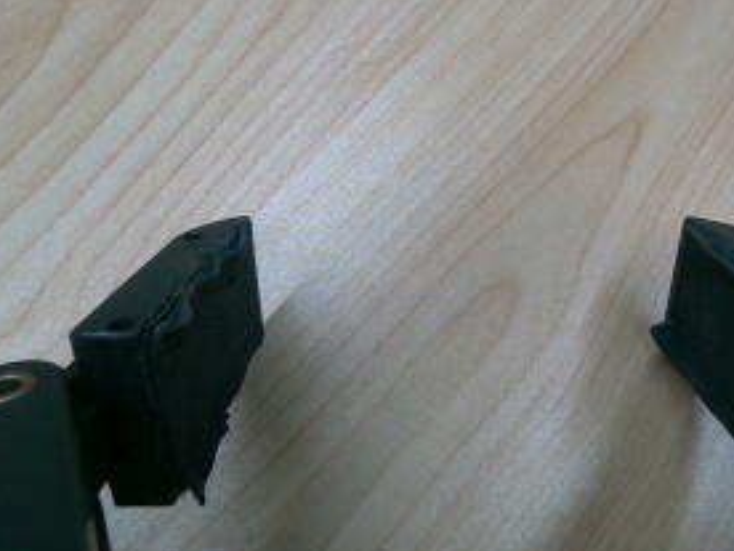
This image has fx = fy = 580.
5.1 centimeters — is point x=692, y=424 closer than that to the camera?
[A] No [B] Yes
A
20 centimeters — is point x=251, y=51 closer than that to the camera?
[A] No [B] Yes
B
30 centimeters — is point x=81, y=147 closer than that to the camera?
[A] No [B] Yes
B
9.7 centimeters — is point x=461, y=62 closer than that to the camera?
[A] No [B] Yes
A
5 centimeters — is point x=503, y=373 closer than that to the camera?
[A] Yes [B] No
B
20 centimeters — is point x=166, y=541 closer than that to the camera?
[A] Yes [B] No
A
